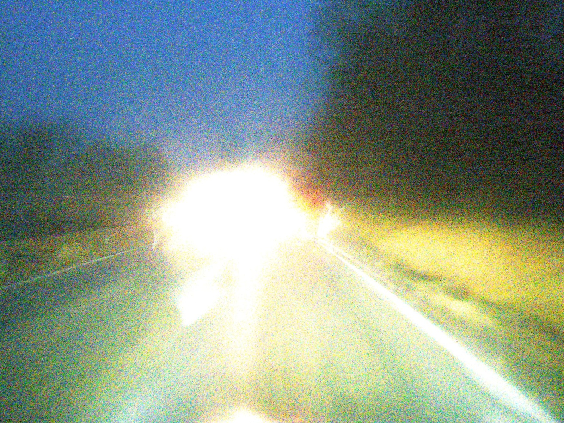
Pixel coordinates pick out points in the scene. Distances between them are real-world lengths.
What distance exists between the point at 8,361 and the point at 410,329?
4.68 metres

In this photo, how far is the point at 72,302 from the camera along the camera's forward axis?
30.1 ft

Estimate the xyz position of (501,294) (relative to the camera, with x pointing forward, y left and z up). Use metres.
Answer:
(9.29, -3.62, -1.30)

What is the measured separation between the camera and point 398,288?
11167mm

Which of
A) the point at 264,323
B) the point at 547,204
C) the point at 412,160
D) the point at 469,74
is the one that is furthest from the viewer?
the point at 412,160

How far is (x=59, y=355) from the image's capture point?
6052 mm

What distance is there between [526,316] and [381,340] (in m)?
2.52

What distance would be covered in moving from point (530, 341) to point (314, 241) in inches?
758

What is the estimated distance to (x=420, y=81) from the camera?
24.3m

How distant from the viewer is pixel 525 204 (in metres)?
14.0

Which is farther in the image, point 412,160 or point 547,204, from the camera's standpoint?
point 412,160

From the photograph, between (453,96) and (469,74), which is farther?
(453,96)

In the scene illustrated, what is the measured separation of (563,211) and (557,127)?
11.4 ft

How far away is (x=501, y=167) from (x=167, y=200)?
718 inches

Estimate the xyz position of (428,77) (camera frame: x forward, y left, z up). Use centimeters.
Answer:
(2366, -614, 535)

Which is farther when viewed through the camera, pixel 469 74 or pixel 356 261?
pixel 469 74

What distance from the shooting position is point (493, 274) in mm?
10583

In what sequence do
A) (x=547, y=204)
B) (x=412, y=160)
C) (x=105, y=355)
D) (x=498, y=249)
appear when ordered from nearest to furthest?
1. (x=105, y=355)
2. (x=498, y=249)
3. (x=547, y=204)
4. (x=412, y=160)

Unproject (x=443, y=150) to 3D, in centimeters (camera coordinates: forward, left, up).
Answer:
(2379, -682, 243)

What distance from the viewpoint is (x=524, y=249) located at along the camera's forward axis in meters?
11.1

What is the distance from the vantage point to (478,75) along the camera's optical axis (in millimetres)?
19150

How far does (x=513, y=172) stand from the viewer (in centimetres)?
1622

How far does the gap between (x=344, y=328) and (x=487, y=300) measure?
3365mm
